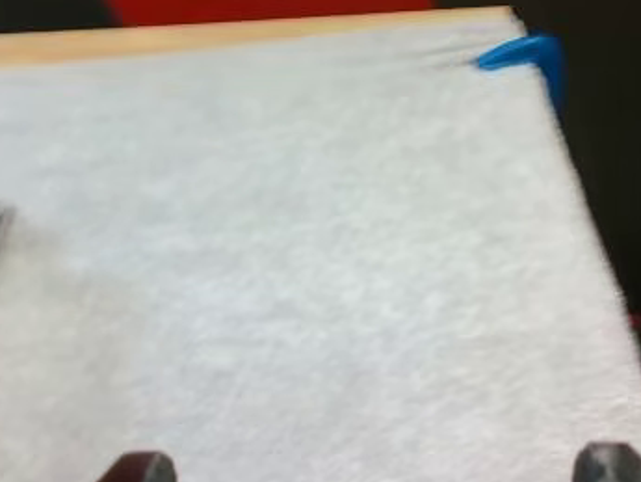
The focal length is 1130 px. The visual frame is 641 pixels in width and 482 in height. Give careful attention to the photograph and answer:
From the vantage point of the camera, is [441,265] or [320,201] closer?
[441,265]

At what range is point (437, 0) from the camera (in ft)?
3.66

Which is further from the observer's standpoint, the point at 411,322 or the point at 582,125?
the point at 582,125

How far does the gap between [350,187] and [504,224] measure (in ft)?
0.30

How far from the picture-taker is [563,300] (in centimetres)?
55.6

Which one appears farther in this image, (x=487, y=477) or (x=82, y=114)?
(x=82, y=114)

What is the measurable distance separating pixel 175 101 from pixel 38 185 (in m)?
0.11

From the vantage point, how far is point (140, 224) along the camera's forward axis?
618 millimetres

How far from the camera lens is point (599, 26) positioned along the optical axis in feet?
3.70

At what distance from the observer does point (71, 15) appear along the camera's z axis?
1127mm

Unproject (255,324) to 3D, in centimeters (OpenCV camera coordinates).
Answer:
(-3.2, 4.1, 55.2)

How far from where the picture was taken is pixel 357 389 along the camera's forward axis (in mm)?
516

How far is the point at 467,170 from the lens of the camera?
2.106ft

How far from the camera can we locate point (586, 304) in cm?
55.3

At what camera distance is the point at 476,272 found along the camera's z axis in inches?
22.63

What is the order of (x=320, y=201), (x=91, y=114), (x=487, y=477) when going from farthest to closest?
(x=91, y=114)
(x=320, y=201)
(x=487, y=477)

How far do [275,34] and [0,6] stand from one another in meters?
0.45

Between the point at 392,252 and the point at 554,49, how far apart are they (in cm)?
22.3

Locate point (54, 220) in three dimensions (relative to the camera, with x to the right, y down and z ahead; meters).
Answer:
(-0.147, -0.011, 0.625)

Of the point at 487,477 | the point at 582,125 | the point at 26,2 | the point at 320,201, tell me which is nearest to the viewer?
the point at 487,477

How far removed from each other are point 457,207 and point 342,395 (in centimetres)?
14.9

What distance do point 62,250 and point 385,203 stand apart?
0.579 feet

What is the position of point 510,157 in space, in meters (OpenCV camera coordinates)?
(0.109, -0.048, 0.650)
